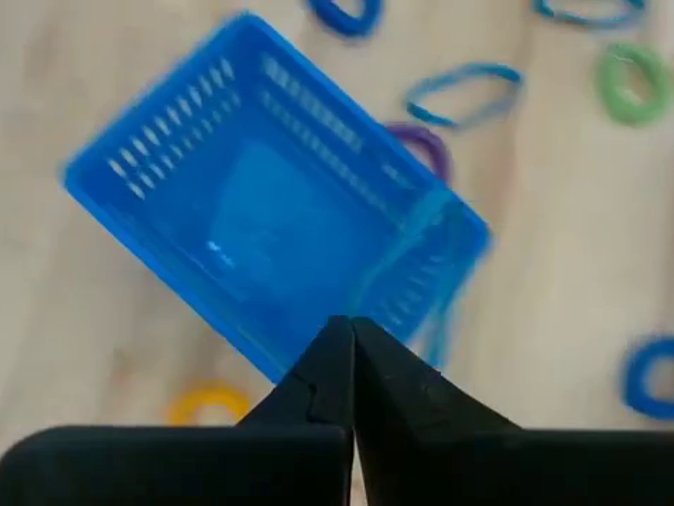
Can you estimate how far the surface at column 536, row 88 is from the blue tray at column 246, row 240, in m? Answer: 0.205
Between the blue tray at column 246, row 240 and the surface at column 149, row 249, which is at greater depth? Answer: blue tray at column 246, row 240
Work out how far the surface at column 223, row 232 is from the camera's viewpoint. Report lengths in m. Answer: 0.240
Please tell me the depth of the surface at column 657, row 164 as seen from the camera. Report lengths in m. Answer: 0.301
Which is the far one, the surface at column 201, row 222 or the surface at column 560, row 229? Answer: surface at column 560, row 229
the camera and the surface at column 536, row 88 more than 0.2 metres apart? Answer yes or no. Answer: yes
